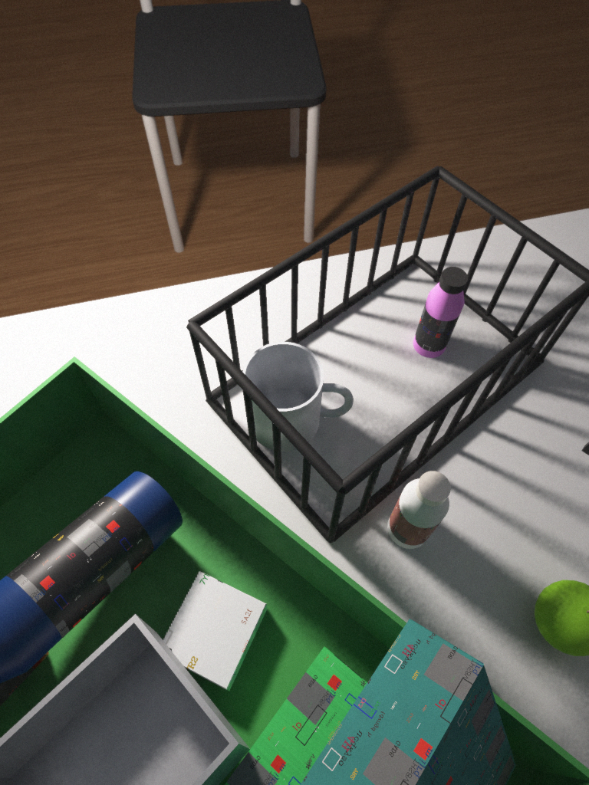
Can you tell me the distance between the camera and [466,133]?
1.94 meters

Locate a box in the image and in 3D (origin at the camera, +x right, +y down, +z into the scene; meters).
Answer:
(215,629), at (-0.078, 0.233, 0.560)

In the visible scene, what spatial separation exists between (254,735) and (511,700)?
25.3 centimetres

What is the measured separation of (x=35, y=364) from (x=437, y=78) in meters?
1.95

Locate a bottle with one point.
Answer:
[441,313]

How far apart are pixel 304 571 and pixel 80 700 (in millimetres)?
234

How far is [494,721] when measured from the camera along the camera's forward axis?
1.274ft

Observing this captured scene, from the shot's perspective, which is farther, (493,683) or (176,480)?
(176,480)

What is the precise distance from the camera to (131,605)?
1.959 feet

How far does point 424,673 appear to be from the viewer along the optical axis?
1.151 feet

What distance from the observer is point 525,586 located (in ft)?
2.01

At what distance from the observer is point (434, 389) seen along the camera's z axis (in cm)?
73.3

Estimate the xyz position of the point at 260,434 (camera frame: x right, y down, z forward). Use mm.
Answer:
(-40, 49, 668)

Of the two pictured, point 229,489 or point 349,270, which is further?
point 349,270

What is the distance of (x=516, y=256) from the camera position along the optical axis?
0.68 m

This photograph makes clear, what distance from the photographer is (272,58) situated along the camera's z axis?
53.24 inches

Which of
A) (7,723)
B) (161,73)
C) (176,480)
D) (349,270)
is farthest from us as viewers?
(161,73)

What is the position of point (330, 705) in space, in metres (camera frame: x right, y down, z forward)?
(0.032, 0.273, 0.499)

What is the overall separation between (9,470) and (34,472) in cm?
4.1
